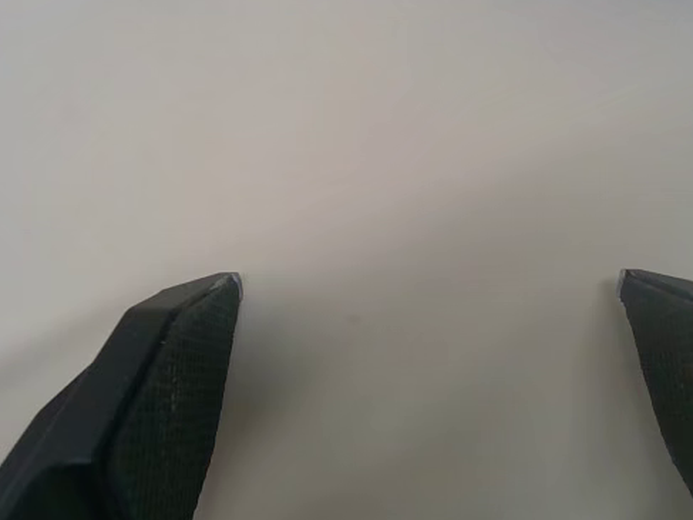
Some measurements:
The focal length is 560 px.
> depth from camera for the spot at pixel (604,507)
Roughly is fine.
About 3 in.
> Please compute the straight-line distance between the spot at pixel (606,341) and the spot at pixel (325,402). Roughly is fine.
The distance is about 2 in.
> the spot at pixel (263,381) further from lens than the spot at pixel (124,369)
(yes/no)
Yes.
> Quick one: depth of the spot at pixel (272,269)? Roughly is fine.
Somewhere near 4 in.
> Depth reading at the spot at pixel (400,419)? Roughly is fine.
That's 4 in.
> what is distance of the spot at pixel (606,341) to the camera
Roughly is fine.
4 in or so.
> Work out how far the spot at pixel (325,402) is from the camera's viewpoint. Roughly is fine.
It's 4 in away.
